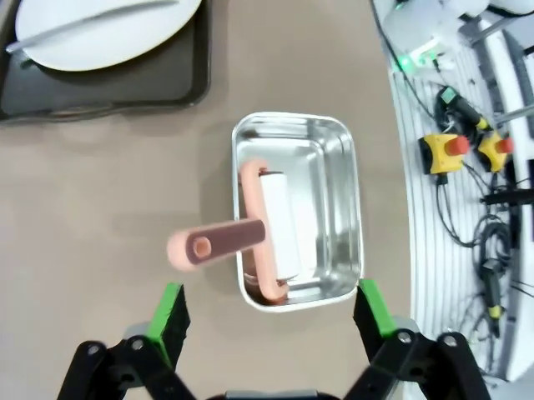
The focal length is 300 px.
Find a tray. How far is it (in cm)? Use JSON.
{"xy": [310, 147], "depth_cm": 34.7}
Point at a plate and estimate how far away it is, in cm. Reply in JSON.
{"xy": [106, 42], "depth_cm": 27.3}
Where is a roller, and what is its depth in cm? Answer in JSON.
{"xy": [268, 233], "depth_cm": 27.4}
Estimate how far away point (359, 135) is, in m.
0.372
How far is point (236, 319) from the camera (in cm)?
31.2
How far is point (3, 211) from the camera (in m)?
0.247
